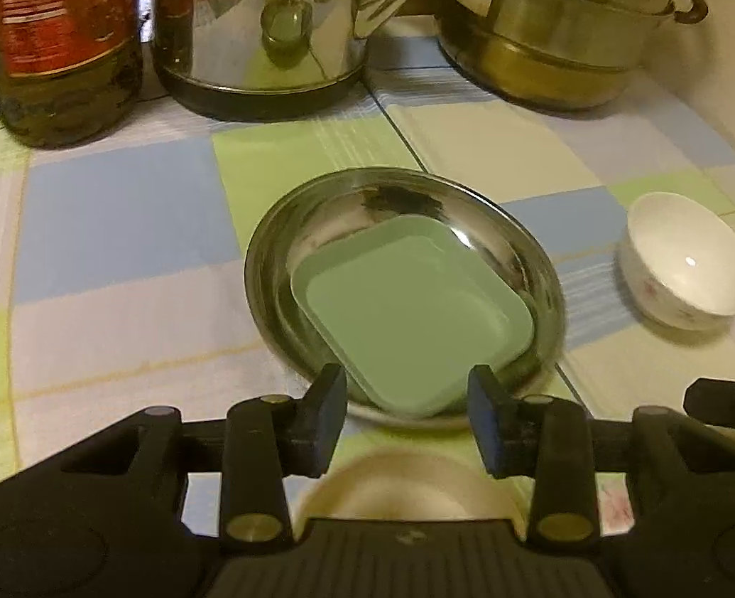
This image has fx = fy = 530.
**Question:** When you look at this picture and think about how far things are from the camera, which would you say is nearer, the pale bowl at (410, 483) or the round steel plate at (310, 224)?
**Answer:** the pale bowl

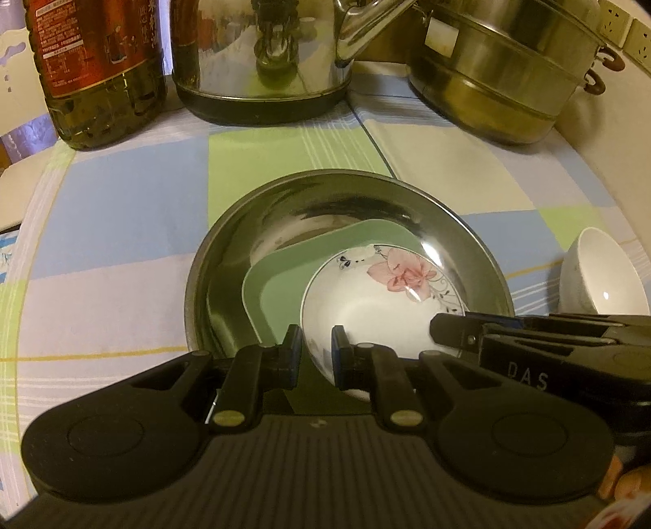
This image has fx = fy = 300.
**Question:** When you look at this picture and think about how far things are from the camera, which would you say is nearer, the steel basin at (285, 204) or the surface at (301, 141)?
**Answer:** the steel basin at (285, 204)

